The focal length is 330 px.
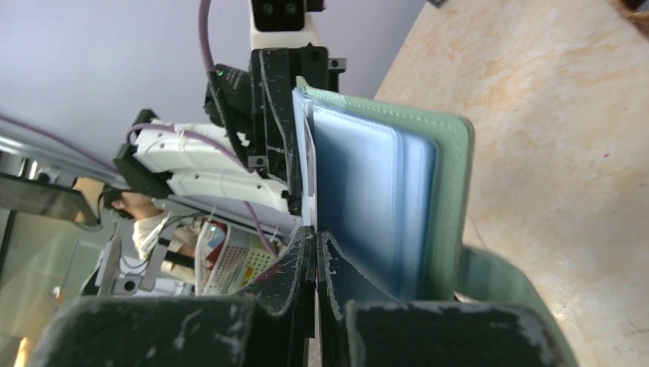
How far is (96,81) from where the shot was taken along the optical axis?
68.4cm

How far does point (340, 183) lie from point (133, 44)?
0.721 metres

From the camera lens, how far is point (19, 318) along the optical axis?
3.224 meters

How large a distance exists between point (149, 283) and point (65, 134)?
1.257ft

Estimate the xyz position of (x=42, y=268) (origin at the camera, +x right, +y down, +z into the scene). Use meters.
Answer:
(-2.648, 0.778, 3.064)

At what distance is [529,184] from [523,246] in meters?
0.063

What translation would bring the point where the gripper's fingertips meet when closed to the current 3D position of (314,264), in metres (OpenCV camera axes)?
(0.001, 0.004, -0.047)

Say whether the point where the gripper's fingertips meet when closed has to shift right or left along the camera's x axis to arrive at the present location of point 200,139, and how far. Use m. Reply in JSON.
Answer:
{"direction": "left", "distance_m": 0.162}

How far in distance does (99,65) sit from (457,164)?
0.802 m

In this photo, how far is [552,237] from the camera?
0.941 ft

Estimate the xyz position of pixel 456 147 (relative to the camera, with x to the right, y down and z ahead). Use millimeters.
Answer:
(38, -11, 95)

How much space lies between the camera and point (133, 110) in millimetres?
720

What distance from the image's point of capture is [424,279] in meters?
0.111

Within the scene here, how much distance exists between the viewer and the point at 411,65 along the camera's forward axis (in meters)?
0.640

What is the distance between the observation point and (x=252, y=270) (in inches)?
37.92

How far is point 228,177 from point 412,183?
0.442 meters

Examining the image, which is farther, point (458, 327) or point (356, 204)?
point (356, 204)

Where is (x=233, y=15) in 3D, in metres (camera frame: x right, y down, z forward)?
(-0.188, -0.351, 0.678)

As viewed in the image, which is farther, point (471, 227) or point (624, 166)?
point (471, 227)

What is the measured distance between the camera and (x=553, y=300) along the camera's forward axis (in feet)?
0.878

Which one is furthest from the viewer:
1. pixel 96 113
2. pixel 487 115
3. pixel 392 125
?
pixel 96 113

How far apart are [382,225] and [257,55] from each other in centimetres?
19.7

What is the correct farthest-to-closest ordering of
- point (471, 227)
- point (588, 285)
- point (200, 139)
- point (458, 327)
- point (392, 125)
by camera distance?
point (200, 139), point (471, 227), point (588, 285), point (392, 125), point (458, 327)

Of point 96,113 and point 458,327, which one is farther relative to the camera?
point 96,113

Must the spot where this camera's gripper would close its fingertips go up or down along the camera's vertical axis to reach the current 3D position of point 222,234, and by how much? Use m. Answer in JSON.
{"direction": "down", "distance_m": 0.112}

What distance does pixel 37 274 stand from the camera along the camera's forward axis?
10.122 ft

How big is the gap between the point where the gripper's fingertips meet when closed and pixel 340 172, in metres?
0.030
